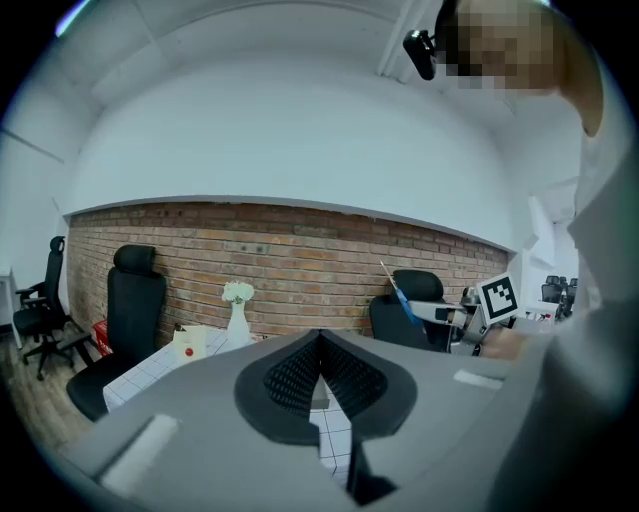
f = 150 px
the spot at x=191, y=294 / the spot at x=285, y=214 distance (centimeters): 68.4
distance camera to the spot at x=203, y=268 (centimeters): 69.0
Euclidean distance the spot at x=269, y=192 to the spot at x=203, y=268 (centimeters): 53.3
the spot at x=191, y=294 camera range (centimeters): 67.2
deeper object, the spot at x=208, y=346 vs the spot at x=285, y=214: spot at x=285, y=214
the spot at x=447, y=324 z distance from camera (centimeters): 19.6
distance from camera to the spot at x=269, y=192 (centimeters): 61.3
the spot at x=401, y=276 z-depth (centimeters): 70.4
